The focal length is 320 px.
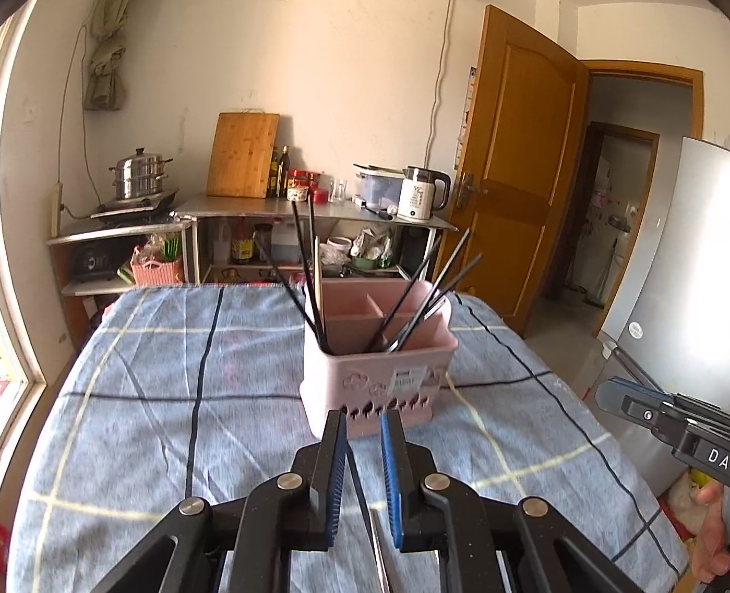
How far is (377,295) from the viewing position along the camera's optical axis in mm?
368

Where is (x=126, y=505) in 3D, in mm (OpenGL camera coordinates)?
(-223, -182, -185)

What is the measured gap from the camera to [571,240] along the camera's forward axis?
281.1cm

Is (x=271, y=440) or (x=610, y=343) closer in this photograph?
(x=271, y=440)

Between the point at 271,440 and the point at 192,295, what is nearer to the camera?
the point at 271,440

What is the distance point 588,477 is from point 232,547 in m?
0.42

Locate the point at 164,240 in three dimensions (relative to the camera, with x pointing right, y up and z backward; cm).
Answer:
(-83.3, 26.0, -114.5)

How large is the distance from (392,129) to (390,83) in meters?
0.27

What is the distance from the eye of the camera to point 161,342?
0.41m

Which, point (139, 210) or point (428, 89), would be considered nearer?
point (139, 210)

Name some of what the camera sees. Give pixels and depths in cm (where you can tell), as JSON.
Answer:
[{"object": "pink utensil holder", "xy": [379, 358], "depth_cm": 28.7}, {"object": "metal rack", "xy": [319, 214]}, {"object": "cutting board", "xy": [243, 154], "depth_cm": 138.9}, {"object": "steamer pot", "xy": [139, 175], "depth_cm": 105.0}, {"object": "kettle", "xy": [420, 193], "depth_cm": 130.5}, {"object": "wooden door", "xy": [517, 170], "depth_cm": 145.5}]

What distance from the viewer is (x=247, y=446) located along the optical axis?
284 millimetres

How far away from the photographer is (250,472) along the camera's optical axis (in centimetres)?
25.7

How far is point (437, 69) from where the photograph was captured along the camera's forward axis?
145.1 cm

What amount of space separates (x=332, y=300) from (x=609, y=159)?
3.82 metres

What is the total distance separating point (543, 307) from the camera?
2.75 meters

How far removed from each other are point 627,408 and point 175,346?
0.51 m

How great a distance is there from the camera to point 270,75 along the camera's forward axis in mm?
1291
